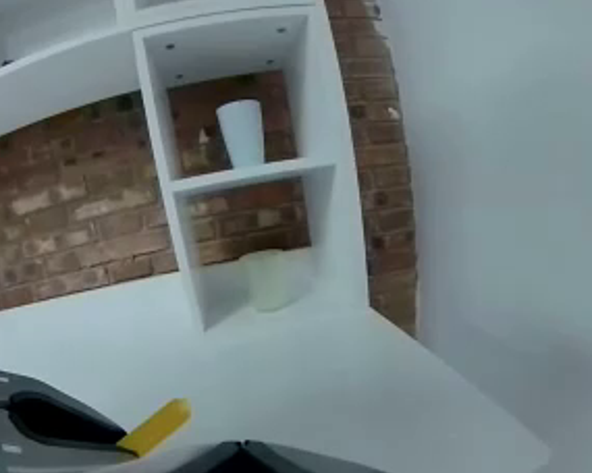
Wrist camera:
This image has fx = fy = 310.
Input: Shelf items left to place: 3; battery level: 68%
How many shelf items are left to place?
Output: 3 items
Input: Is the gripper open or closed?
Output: The gripper looks open, with its dark fingers apart at the bottom of the photo.
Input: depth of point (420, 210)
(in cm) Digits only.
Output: 86.2
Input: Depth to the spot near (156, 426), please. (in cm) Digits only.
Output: 18.0
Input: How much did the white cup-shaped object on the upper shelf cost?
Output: I can't tell its price from the photo.
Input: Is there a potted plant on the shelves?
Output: No, there is no potted plant on the shelves.
